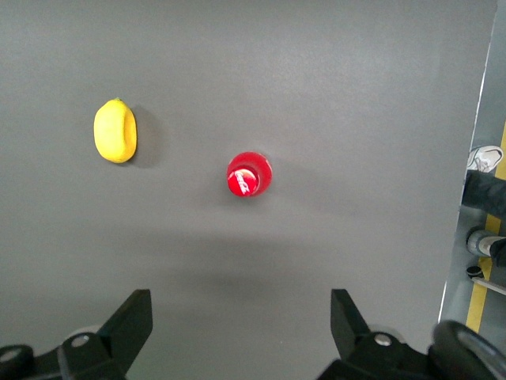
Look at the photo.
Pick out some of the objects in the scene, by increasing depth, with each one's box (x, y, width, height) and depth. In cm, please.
1. red bottle: [227, 152, 45, 45]; 26.6 cm
2. white shoe: [466, 229, 40, 27]; 107.3 cm

